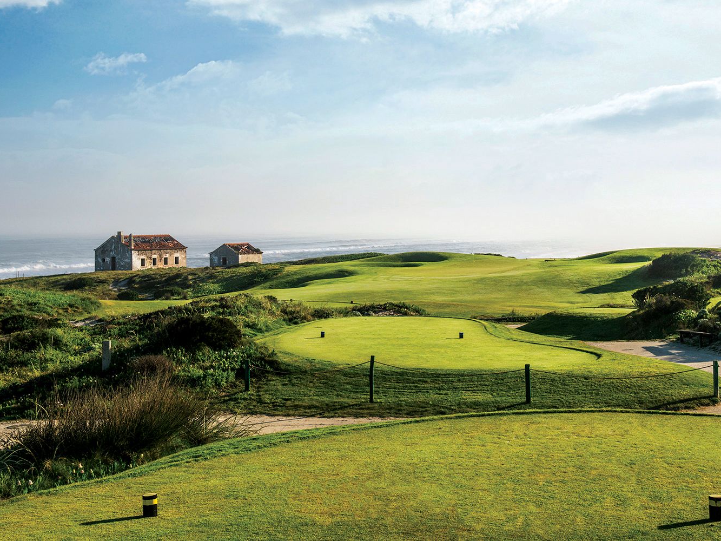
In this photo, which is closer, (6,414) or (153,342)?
(6,414)

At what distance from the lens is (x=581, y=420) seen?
34.9 ft

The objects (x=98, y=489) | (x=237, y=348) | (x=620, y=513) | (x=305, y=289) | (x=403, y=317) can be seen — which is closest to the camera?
(x=620, y=513)

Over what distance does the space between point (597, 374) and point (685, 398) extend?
2198mm

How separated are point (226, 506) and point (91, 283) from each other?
2489 inches

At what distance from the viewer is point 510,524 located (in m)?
5.95

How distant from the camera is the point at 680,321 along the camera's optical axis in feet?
77.0

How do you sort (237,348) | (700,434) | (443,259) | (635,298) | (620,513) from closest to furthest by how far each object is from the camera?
(620,513)
(700,434)
(237,348)
(635,298)
(443,259)

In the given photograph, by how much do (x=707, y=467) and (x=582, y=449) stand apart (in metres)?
1.63

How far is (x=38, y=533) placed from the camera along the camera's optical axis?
628 centimetres

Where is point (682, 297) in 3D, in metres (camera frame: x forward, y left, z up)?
(27.52, -14.73, -1.26)

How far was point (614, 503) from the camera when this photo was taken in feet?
20.8

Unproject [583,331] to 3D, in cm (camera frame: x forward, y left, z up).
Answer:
(2622, -961, -263)

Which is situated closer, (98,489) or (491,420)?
(98,489)

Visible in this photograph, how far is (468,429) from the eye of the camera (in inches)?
405

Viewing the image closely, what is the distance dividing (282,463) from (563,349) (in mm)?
12329

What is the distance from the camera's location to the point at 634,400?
13103 millimetres

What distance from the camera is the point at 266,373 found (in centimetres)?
1712

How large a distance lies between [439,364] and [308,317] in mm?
12730

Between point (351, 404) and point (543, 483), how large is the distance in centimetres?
767

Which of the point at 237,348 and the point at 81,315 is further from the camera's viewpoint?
the point at 81,315

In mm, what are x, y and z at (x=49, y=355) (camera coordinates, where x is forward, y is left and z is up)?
(21155, 9931, -2729)

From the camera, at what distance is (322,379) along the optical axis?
633 inches
